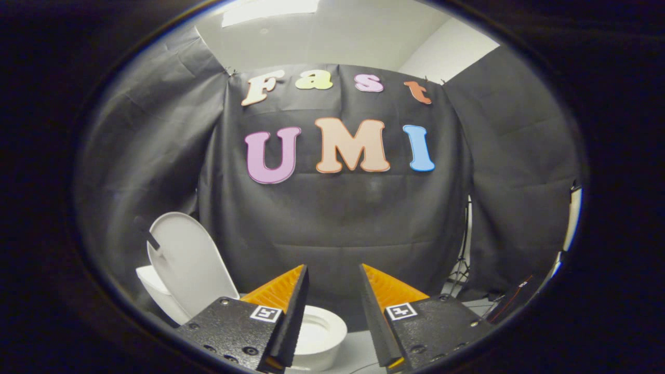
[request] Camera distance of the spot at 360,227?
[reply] Estimated at 67.5 centimeters.
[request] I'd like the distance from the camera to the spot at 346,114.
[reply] Somewhere near 79.2 centimeters.
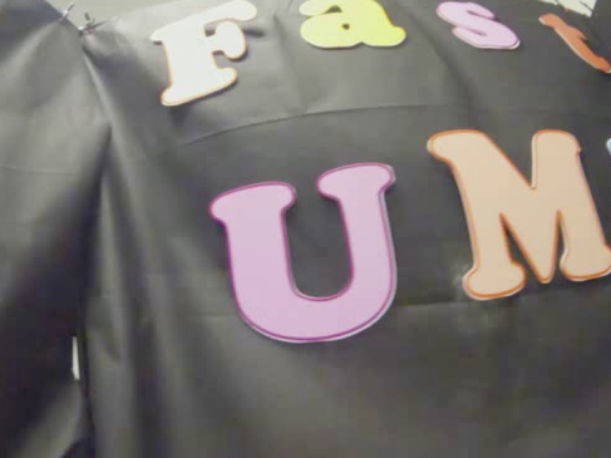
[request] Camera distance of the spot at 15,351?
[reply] Estimated at 37.7 centimeters.
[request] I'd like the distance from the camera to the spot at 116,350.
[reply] Somewhere near 53.5 centimeters.
